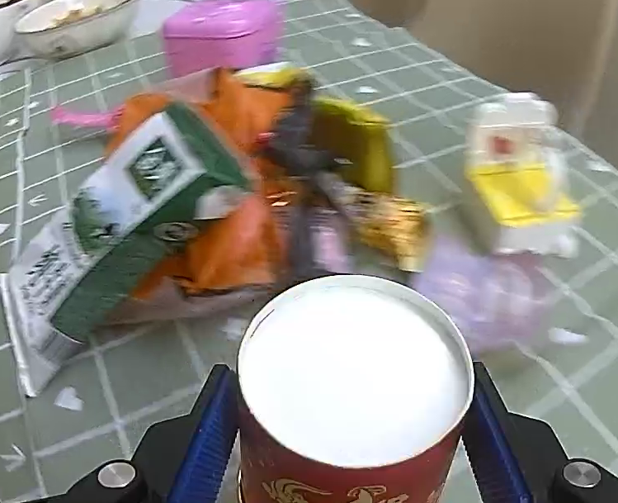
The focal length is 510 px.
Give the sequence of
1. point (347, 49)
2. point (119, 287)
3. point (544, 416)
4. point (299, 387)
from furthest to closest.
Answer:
point (347, 49) > point (119, 287) > point (544, 416) > point (299, 387)

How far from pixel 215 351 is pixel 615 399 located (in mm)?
207

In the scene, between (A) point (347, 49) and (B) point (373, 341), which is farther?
(A) point (347, 49)

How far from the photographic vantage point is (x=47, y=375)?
0.241 metres

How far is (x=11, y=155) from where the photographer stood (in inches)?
16.00

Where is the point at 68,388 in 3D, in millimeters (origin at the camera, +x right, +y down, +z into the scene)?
(-128, 72, 242)

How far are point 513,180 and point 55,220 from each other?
270 millimetres

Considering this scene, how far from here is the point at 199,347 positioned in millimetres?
259

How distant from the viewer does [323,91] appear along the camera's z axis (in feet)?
1.463

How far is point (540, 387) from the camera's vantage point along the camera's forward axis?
227mm

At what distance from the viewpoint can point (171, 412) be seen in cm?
23.2

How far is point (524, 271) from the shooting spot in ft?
0.922

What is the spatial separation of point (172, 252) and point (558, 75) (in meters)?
0.804

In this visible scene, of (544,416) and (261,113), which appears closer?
(544,416)

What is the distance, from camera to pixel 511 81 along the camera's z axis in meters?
0.879

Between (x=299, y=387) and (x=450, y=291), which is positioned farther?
(x=450, y=291)

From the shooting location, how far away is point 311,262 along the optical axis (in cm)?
27.1

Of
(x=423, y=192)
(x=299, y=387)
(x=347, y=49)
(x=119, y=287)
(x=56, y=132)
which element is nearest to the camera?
(x=299, y=387)

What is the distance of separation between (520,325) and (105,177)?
0.759ft

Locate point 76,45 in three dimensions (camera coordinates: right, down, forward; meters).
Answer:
(-0.280, -0.242, 0.525)

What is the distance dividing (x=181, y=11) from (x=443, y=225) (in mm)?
261

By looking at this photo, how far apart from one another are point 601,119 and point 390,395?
1125 mm

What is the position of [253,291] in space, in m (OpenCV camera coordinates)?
(-0.029, 0.021, 0.264)
